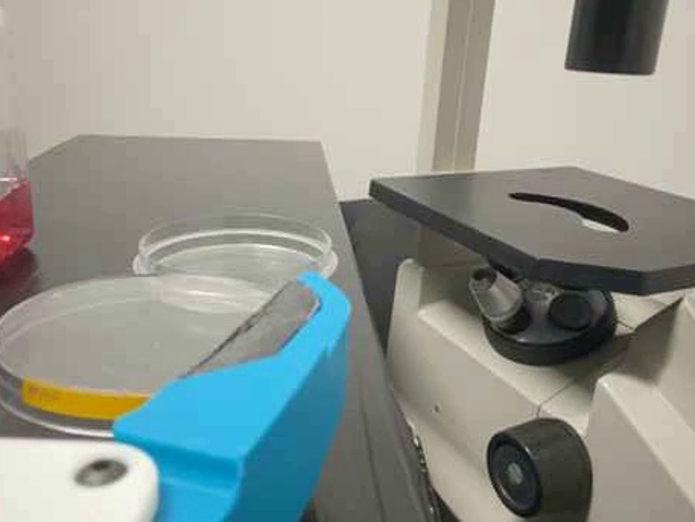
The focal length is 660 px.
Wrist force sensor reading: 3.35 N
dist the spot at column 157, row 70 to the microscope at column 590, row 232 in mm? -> 887
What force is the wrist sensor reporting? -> The wrist sensor is reporting 3.35 N.
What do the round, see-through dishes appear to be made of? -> They appear to be made of clear plastic.
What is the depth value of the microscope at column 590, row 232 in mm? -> 335
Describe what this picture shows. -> A blue gripper is beside clear round dishes on a dark lab bench, with a microscope to the right and a container of red liquid at the left edge.
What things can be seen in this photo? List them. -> Microscope, clear dishes, container of red liquid, blue gripper, dark tabletop
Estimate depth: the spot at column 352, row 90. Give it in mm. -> 1075
